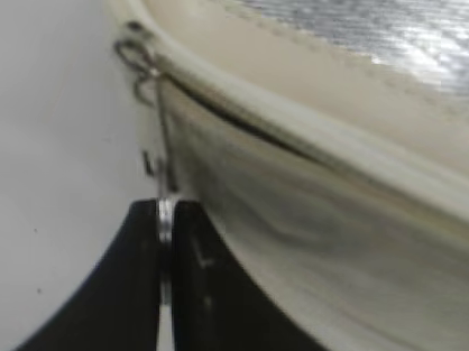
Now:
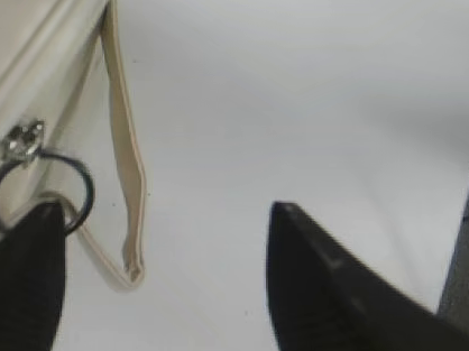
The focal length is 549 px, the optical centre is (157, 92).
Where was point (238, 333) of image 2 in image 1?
out of view
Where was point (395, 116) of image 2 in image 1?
out of view
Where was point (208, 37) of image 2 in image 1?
out of view
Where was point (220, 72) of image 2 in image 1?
out of view
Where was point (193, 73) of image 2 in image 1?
out of view
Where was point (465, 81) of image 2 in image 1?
out of view
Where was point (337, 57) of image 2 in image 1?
out of view
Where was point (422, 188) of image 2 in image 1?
out of view
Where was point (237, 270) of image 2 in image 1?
out of view
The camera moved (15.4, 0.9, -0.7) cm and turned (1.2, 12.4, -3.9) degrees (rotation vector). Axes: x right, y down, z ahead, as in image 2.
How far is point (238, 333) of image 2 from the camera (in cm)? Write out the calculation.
In image 1: out of view, so can't triangulate
Depth ≈ 21.9 cm
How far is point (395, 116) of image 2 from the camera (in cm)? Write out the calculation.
In image 1: out of view, so can't triangulate
Depth ≈ 28.3 cm
